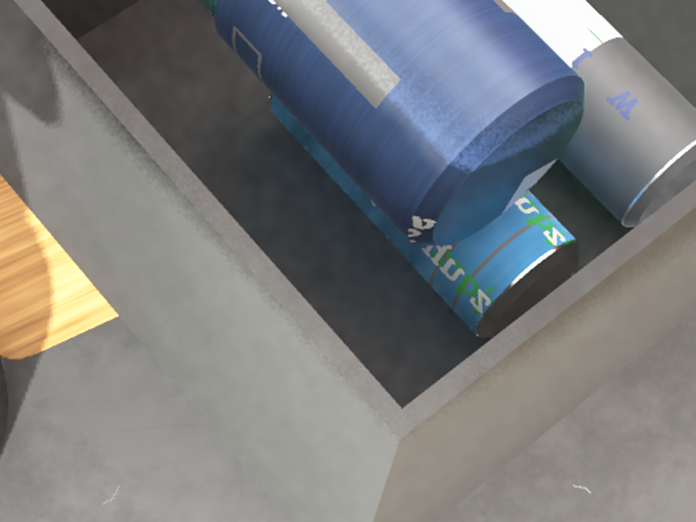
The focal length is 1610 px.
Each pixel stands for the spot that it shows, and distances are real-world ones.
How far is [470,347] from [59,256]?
0.167 meters

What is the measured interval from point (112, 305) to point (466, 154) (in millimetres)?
175

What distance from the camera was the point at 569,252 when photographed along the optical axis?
0.607 metres

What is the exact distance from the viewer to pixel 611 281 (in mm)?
478

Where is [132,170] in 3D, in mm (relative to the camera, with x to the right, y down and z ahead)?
(-66, -28, 497)

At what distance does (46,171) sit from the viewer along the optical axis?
0.590 m

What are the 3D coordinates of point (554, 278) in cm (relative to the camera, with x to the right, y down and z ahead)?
(7.9, 0.7, 61.7)

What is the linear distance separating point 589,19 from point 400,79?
142 millimetres

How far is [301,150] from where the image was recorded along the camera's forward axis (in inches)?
26.36

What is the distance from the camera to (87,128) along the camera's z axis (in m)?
0.511

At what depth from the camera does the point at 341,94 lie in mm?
548

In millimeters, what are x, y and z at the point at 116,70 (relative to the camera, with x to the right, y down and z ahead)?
(-97, -80, 679)

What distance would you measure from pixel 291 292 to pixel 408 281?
0.194 metres

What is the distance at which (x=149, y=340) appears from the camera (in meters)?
0.617

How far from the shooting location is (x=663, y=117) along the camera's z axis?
2.059 ft

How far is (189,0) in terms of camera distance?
69.7 cm
